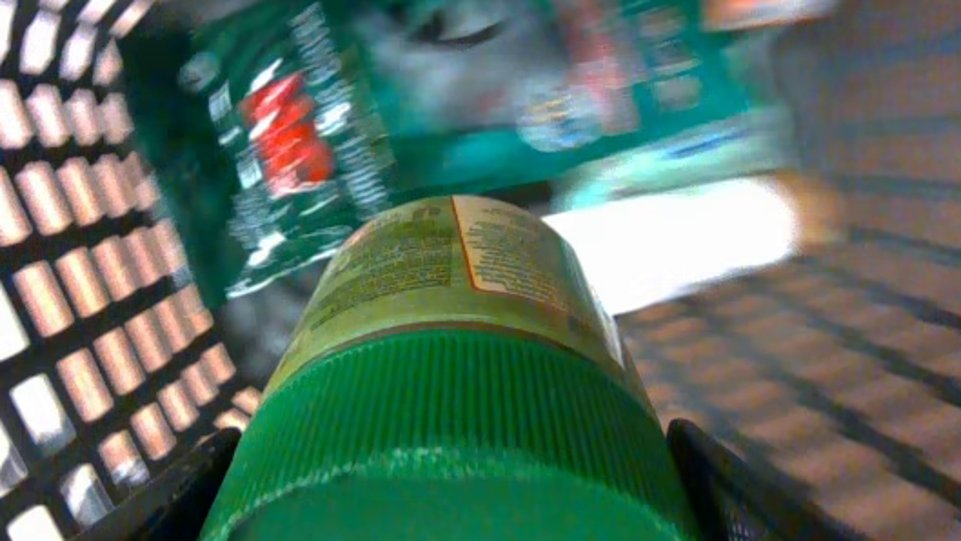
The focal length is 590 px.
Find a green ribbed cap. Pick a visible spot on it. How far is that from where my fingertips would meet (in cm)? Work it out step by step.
Where the fingertips would meet: pixel (452, 460), depth ≈ 9.5 cm
Green ribbed cap: pixel (451, 452), depth ≈ 6.1 cm
Ahead = object depth - fingertip depth = 6.1 - 9.5 = -3.4 cm
Right of the fingertips ≈ 0.0 cm
Down from the fingertips ≈ -1.3 cm
Straight-line distance = √(ahead² + right² + down²) = √((-3.4)² + 0.0² + (-1.3)²) = 3.6 cm
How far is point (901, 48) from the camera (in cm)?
26.5
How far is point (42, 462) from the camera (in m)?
0.190
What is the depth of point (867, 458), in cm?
18.5
